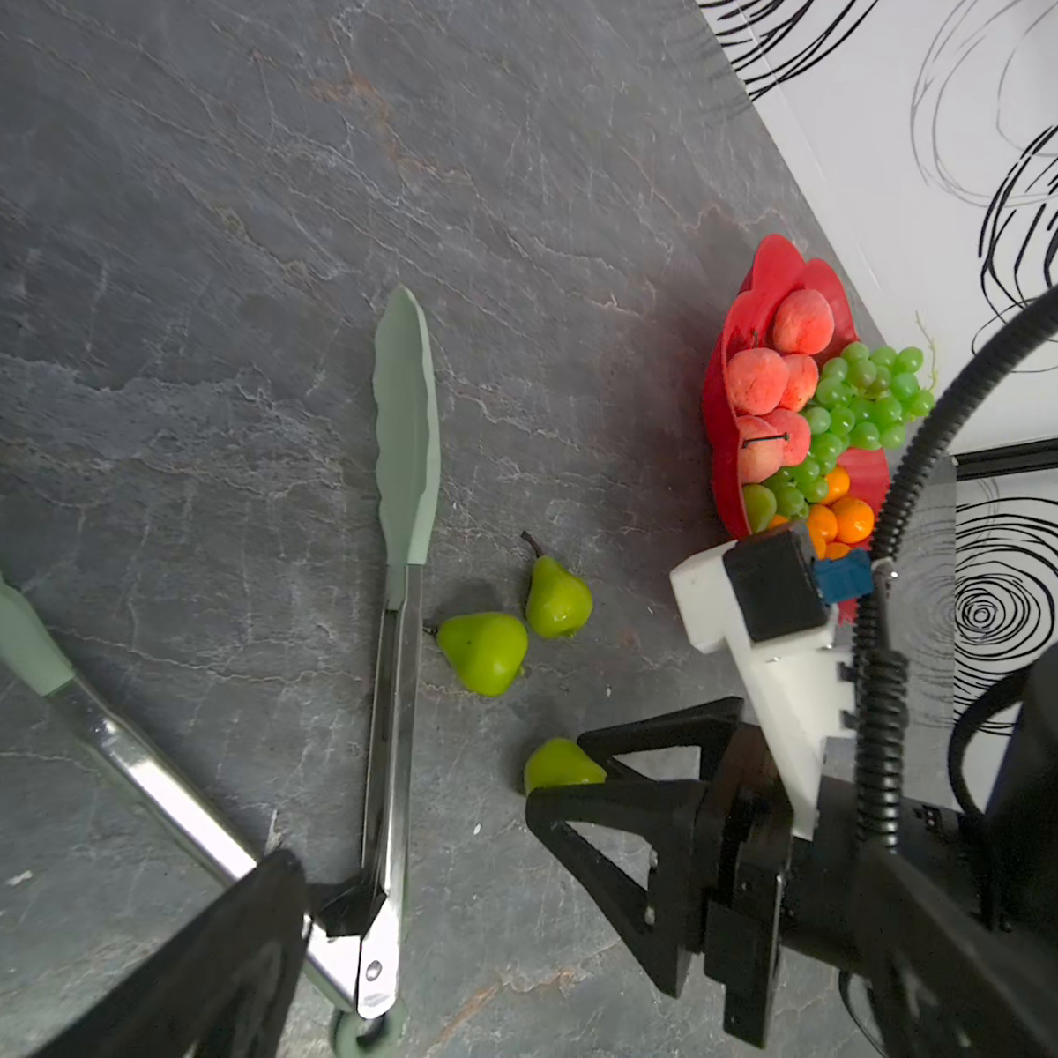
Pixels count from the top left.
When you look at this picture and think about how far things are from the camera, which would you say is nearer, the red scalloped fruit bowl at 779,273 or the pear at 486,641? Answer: The pear is the nearer one.
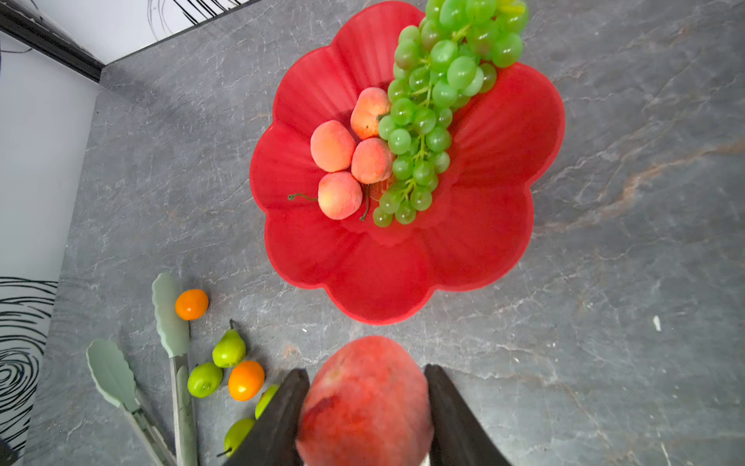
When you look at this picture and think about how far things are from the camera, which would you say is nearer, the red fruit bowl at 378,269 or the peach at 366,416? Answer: The peach is the nearer one.
